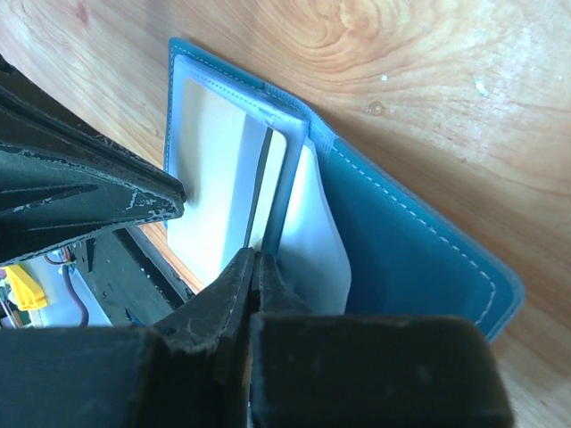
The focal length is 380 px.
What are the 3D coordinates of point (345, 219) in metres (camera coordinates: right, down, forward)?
(0.019, 0.002, 0.120)

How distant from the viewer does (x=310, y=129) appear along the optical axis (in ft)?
0.399

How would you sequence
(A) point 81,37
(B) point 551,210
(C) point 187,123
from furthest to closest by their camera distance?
(A) point 81,37, (C) point 187,123, (B) point 551,210

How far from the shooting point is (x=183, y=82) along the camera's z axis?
0.151m

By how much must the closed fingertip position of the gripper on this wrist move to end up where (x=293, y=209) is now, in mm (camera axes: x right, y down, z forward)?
(14, -19, -20)

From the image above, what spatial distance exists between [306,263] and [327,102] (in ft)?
0.172

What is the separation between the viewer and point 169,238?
202 mm

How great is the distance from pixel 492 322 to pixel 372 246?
36 millimetres

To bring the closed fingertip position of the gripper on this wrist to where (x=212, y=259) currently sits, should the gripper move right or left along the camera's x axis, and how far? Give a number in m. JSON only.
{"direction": "left", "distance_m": 0.021}

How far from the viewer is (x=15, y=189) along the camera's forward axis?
0.137 metres

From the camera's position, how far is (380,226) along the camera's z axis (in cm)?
11.2

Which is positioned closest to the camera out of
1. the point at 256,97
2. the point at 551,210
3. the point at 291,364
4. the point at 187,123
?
the point at 291,364

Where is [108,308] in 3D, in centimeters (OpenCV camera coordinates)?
(-16.8, 8.9, 35.5)

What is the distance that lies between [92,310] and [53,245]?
0.293 m

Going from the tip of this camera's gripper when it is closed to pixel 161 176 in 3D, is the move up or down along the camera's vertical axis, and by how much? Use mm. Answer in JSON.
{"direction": "up", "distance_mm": 32}

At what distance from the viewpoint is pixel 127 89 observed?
0.212m

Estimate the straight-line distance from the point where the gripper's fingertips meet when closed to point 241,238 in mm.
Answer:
10

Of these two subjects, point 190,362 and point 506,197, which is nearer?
point 190,362

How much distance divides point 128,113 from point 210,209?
10.0cm

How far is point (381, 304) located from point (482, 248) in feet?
0.115

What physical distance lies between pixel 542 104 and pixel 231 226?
4.25 inches

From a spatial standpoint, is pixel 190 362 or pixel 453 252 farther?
pixel 453 252

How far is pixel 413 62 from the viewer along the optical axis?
0.317ft

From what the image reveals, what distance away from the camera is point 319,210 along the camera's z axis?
0.120 m

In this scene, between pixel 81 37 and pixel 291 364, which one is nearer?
pixel 291 364

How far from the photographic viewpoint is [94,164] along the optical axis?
13.5 cm

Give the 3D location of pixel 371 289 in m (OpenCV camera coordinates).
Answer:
(0.027, 0.023, 0.120)
